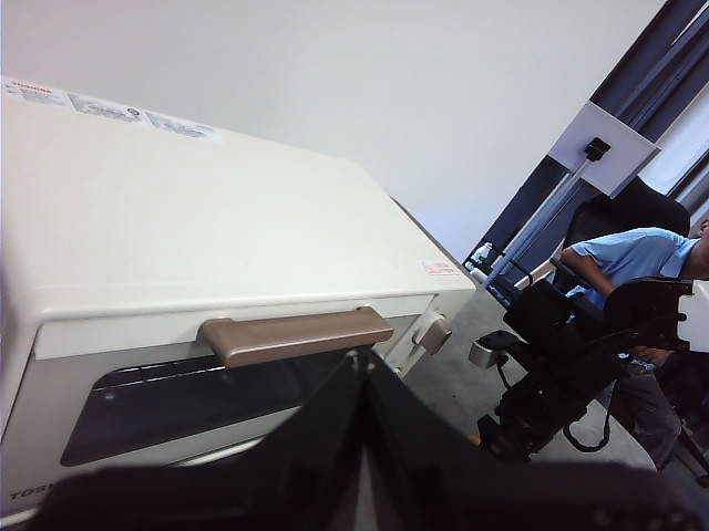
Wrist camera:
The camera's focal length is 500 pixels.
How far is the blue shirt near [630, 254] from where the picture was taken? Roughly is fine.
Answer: 169 cm
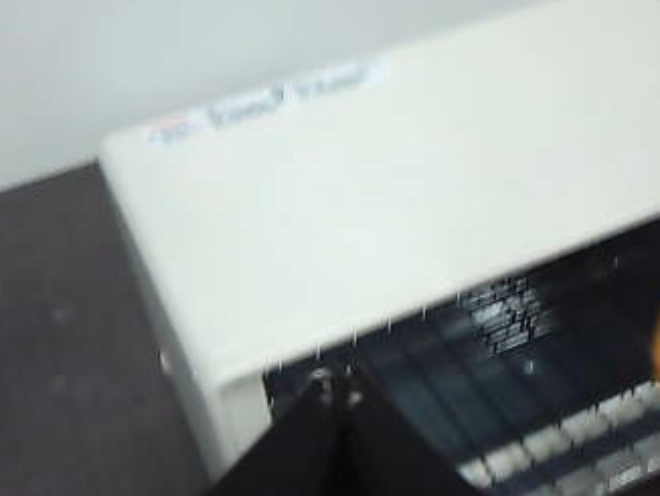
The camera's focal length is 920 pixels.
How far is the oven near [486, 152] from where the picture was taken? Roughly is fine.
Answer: 46 cm
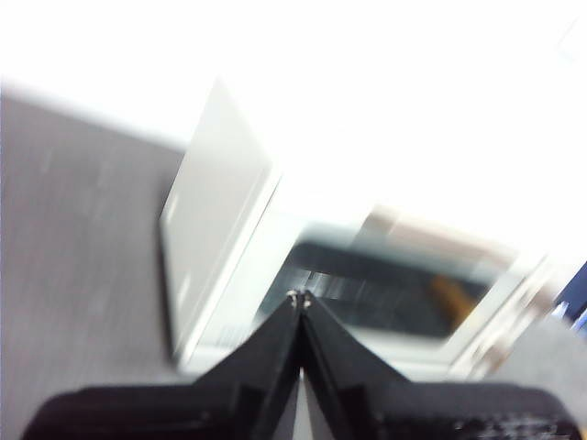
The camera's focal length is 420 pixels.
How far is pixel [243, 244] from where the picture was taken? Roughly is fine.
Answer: 27 cm
